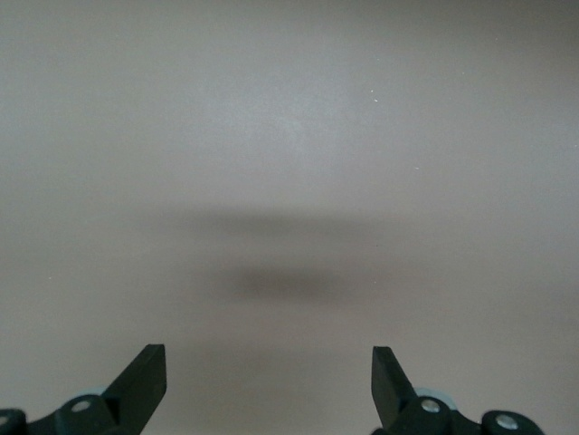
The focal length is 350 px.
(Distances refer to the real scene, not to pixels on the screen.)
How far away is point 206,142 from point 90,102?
15.1cm

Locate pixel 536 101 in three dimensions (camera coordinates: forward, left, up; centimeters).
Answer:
(44.3, -31.0, 15.3)

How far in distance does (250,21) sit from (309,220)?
0.839ft

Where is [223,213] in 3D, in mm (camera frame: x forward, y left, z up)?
(459, 90, 12)

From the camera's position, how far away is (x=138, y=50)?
42.7 centimetres

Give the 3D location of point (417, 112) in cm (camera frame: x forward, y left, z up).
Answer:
(44.2, -15.8, 13.8)

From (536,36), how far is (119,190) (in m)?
0.559

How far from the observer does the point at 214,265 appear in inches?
18.51

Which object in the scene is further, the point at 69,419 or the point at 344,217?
the point at 344,217

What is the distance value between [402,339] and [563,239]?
25.5 cm

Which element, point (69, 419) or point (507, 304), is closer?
point (69, 419)

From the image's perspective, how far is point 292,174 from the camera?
1.487 ft

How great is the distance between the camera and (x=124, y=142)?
1.453ft

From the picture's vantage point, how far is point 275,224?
46.3cm

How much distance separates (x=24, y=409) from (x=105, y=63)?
0.534m

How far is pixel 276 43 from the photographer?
16.86 inches

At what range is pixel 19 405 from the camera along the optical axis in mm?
540

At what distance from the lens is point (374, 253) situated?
471 millimetres

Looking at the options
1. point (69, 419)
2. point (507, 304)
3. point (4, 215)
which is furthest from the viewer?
point (507, 304)

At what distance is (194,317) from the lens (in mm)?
481

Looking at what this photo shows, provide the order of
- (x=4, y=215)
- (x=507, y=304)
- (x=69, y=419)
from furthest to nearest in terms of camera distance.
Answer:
(x=507, y=304) → (x=4, y=215) → (x=69, y=419)

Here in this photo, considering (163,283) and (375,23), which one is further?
(163,283)

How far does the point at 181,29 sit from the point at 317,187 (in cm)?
25.4
